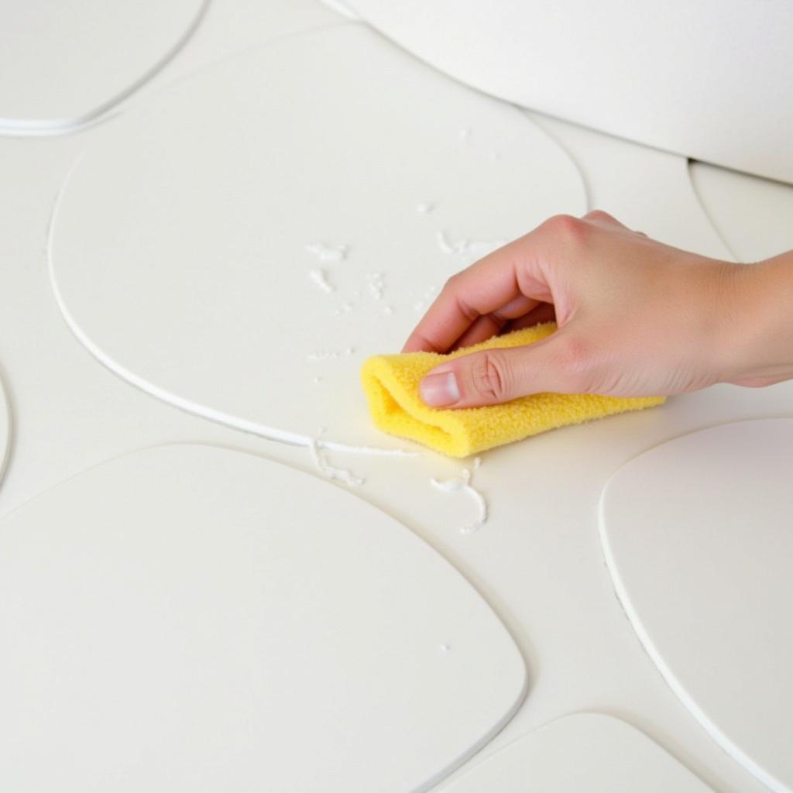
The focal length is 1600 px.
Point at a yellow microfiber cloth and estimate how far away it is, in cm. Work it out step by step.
Pixel: (475, 422)
Edges: (368, 398), (660, 403)
Span in pixels = sqrt((660 - 368)^2 + (403 - 398)^2) = 292 px
Physical span ≈ 11.5 cm
Depth = focal length * physical span / span in pixels = 1600 * 11.5 / 292 = 63.0 cm
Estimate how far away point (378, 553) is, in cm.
58.8
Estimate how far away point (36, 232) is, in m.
0.72
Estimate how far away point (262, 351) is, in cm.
66.4
